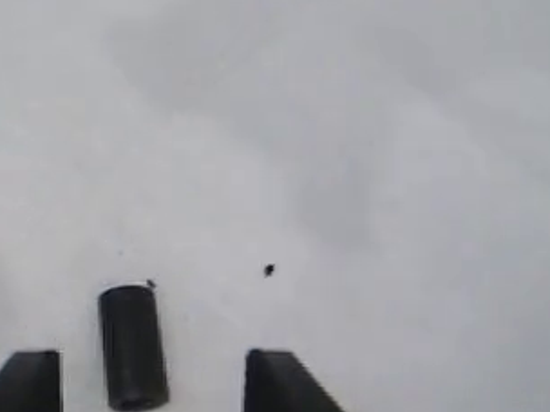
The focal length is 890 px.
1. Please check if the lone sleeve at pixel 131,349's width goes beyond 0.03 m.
no
